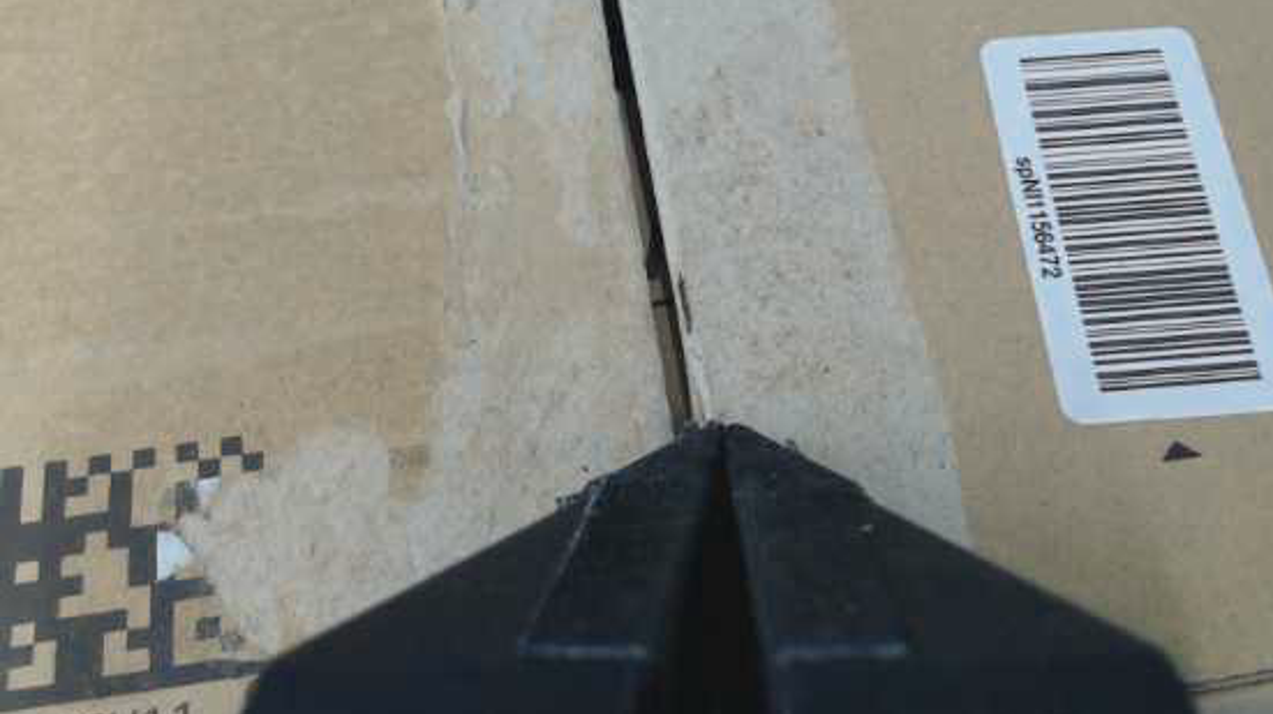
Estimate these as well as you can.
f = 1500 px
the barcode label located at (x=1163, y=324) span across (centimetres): 2.8
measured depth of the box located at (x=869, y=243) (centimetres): 18.1
